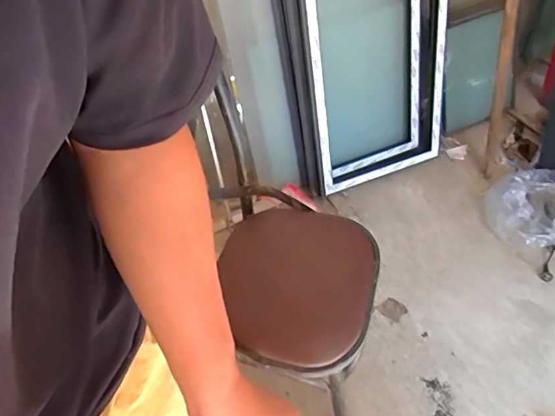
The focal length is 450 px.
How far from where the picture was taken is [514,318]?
4.689ft

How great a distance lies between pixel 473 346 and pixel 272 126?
1017 millimetres

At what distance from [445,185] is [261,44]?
2.937 feet

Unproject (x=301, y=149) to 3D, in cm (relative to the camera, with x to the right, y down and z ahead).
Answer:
(8.8, -22.0, 167.8)

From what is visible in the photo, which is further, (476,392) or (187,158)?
(476,392)

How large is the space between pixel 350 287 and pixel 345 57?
1.052m

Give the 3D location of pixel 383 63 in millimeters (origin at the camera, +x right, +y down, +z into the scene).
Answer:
(400, -543, 1671)

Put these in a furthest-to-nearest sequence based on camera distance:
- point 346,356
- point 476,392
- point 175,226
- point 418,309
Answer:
point 418,309 > point 476,392 > point 346,356 > point 175,226

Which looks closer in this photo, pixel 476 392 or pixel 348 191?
pixel 476 392

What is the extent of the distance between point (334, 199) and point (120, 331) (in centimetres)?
132.9

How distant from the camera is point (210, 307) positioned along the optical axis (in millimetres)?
395

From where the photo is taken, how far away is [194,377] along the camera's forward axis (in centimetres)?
39.1

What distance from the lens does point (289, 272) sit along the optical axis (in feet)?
3.454

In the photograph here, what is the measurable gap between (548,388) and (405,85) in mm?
1105

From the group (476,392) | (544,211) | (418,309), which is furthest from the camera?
(544,211)

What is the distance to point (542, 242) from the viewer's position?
1484 mm

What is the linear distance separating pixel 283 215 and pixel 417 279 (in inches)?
25.13

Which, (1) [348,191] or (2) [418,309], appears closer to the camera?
(2) [418,309]

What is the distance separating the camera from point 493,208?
1640mm

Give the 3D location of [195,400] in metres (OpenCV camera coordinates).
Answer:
(-0.071, 0.165, 0.392)

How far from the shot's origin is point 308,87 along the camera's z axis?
1497 mm

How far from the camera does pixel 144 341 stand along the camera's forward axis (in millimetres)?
550

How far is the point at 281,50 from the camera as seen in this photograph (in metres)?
1.498
